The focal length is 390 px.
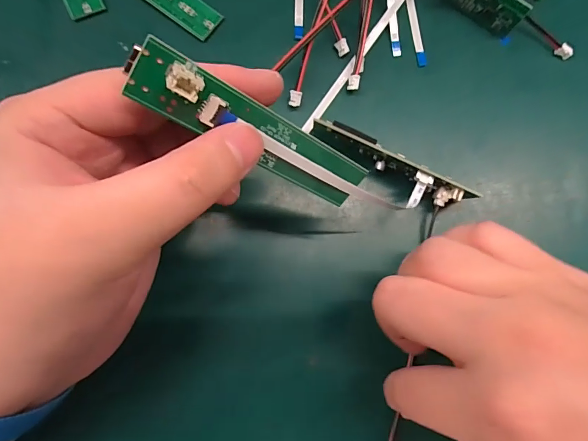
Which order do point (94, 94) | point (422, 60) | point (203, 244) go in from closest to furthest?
1. point (94, 94)
2. point (203, 244)
3. point (422, 60)

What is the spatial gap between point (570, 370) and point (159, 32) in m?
0.218

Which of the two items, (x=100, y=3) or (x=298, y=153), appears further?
(x=100, y=3)

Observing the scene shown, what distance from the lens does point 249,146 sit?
0.115 metres

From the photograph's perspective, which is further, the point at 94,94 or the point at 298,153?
the point at 298,153

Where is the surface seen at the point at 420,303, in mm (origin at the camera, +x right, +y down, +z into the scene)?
(42, 28, 130)

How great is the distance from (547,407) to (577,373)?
0.013m

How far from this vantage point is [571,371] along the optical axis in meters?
0.109

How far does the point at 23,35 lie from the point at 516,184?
262 millimetres

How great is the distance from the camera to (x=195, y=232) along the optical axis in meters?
0.188

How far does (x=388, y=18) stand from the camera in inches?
8.09

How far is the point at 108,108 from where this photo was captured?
4.31 inches

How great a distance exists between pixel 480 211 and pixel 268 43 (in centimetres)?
13.9

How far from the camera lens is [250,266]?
0.193 meters

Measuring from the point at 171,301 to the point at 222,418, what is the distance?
60 millimetres

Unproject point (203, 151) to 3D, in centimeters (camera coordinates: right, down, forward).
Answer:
(-2.4, -1.9, 10.5)

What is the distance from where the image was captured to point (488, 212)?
197 millimetres

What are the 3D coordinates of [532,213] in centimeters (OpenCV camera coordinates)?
(12.2, -0.4, 20.1)

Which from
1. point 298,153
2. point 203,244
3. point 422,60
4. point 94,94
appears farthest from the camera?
point 422,60

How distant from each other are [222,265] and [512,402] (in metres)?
0.129

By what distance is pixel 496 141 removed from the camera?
0.206 m

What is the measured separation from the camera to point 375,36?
20.5 cm
